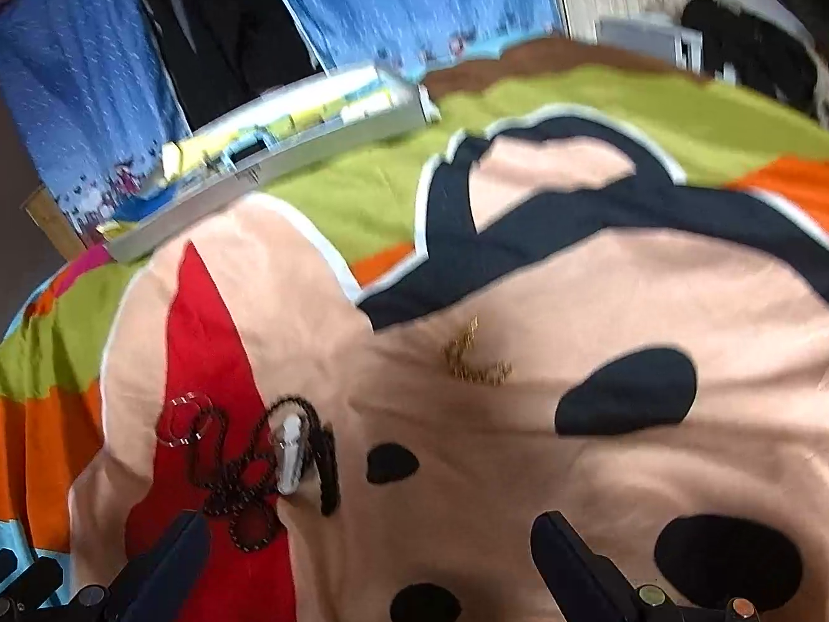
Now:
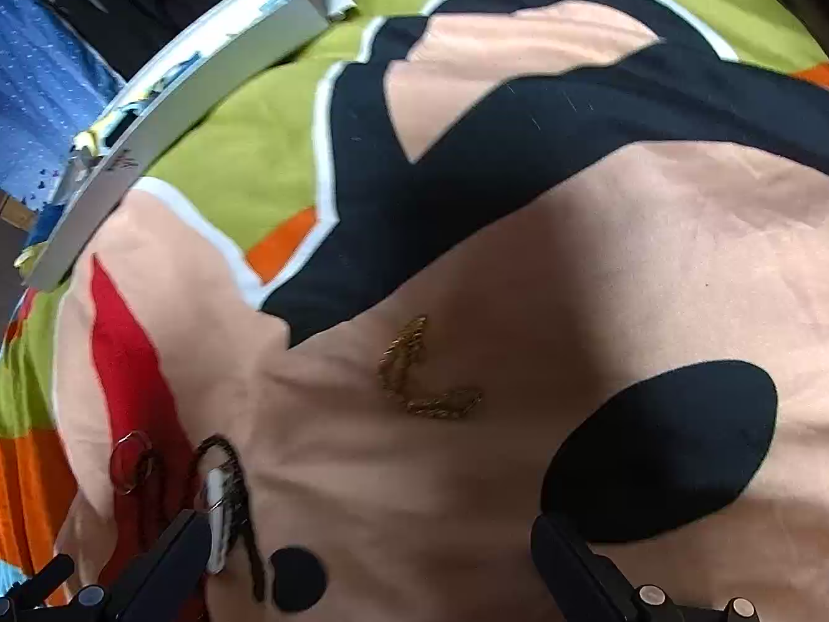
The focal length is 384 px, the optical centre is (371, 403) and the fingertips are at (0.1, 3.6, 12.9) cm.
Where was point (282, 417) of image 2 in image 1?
[361, 382]
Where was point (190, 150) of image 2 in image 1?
[309, 184]
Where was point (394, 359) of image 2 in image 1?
[453, 346]
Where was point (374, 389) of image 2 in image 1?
[437, 364]
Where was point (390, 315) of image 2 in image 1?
[451, 318]
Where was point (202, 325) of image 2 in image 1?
[292, 312]
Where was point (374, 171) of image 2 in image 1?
[454, 230]
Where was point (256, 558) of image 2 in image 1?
[329, 480]
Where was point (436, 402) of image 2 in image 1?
[480, 373]
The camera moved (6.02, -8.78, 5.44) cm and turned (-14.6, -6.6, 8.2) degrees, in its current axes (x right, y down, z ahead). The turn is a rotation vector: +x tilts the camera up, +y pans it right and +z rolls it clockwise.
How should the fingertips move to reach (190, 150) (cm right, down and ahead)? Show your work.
Match in image 1: (309, 184)
Lens distortion: too large to triangulate
Depth by eye ≈ 19.0 cm
Right of the camera ≈ -11.8 cm
Down from the camera ≈ -16.6 cm
Offset = (right, down, depth) − fingertips = (-11.8, -16.6, 19.0) − (0.1, 3.6, 12.9) = (-11.9, -20.2, 6.1) cm
If I closed now, would that point be between the fingertips? no
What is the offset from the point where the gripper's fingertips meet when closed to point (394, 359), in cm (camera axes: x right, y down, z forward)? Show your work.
Match in image 1: (453, 346)
Lens distortion: small
Without the rotation = (453, 346) rotated by (14.6, 6.6, -8.2) degrees = (492, 220)
Disparity in y = 220 − 359 = -139 px
Pixels from centre = 220 − 403 = -183 px
Depth = (focal length × move down − pixels from centre × move ahead) / disparity = (384 × (-8.78) − (-183) × 5.44) / (-139) = (-3371.52 − (-995.52)) / (-139) = -2376 / (-139) = 17.1 cm
Right of the camera = (x − centre x) × depth / focal length = (394 − 371) × 17.1 / 384 = 1.0 cm
Down from the camera = (y − centre y) × depth / focal length = (359 − 403) × 17.1 / 384 = -2.0 cm
Offset = (right, down, depth) − fingertips = (1.0, -2.0, 17.1) − (0.1, 3.6, 12.9) = (0.9, -5.6, 4.2) cm
If I closed now, would that point be between the fingertips? no
